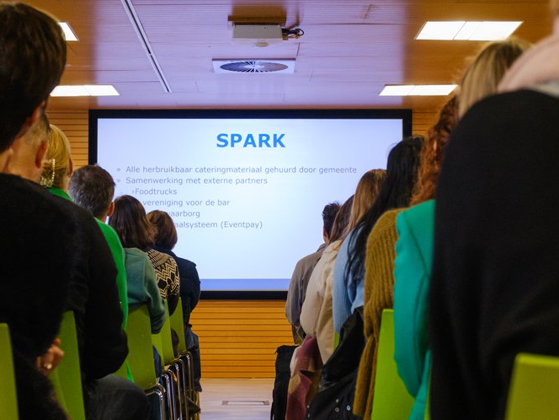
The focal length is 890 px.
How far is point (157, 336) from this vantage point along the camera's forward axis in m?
4.41

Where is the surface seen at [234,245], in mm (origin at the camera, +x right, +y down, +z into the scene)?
(-502, 399, 9895)

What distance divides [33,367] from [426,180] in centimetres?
113

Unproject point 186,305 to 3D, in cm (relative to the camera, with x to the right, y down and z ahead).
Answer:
(-66, 68, 633)

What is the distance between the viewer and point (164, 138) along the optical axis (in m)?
9.82

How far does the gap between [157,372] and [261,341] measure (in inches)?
228

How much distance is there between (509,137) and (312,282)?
2.88 meters

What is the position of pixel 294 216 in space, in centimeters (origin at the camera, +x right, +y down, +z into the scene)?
(16, 7, 985)

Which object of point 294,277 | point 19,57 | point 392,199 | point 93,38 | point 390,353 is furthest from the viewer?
point 93,38

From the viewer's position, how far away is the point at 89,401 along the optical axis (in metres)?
2.40

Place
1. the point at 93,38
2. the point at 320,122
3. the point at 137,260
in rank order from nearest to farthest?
the point at 137,260
the point at 93,38
the point at 320,122

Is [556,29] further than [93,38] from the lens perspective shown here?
No

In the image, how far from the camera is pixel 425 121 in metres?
10.1

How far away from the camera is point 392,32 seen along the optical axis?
6.61m

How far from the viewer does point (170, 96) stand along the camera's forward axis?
30.3ft

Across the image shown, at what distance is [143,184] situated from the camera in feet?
32.1

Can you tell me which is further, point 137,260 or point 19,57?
point 137,260

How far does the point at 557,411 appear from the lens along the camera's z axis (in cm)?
100

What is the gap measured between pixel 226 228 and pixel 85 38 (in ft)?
11.7

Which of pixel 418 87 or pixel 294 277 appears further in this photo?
pixel 418 87

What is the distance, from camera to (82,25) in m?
6.37

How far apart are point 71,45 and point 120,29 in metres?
0.67

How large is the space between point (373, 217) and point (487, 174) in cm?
190
